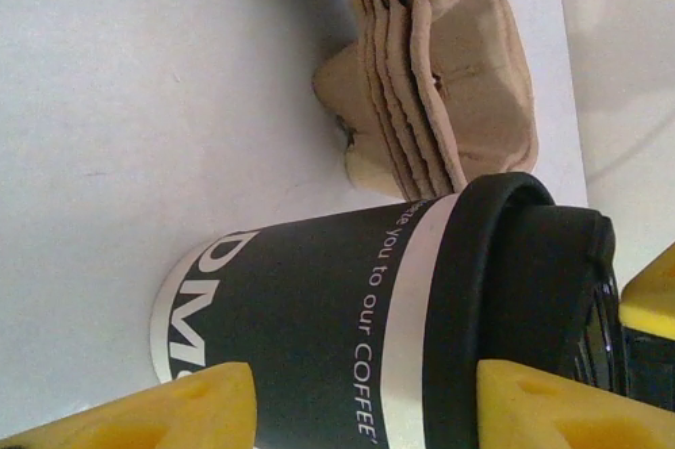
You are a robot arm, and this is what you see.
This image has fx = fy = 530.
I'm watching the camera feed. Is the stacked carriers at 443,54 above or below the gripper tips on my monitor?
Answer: Above
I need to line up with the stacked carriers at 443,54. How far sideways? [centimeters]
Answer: Right 4.1 cm
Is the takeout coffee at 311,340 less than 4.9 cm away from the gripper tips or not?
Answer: Yes
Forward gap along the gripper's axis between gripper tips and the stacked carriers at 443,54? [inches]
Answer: 7.8 in
